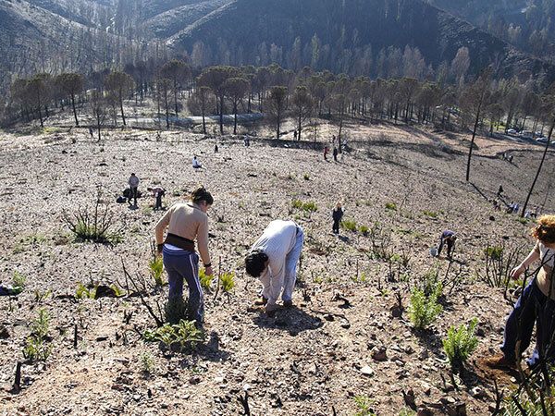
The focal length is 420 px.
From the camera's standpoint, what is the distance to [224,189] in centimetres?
2216

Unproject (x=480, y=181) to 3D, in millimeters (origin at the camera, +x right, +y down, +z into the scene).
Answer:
(21115, -2758, 45258)

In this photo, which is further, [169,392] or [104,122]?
[104,122]

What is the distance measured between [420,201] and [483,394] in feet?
80.9

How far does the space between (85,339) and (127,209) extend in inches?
446

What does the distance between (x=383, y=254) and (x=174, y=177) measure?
14.7 meters

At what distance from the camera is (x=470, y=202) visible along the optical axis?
32.0m

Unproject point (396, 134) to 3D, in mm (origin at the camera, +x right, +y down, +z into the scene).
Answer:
(18646, -11613, 67552)

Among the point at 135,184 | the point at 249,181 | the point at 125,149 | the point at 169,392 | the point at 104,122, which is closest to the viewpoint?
the point at 169,392

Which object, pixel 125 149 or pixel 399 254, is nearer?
pixel 399 254

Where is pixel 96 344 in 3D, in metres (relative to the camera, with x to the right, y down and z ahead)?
(-2.39, 1.81, 5.42)

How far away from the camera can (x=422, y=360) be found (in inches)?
212

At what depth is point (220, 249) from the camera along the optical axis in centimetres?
1205

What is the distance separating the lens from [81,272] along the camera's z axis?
916cm

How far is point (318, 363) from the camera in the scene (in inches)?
206

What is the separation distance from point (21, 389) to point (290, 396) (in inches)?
115

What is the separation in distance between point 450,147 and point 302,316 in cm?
6156

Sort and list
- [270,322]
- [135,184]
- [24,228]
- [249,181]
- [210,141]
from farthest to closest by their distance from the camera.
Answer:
1. [210,141]
2. [249,181]
3. [135,184]
4. [24,228]
5. [270,322]

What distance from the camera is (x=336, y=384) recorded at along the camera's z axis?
4892 mm

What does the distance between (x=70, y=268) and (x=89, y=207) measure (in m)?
7.40

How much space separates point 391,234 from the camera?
17641mm

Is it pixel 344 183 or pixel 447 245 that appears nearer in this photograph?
pixel 447 245

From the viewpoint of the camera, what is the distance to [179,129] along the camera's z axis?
63.3 meters
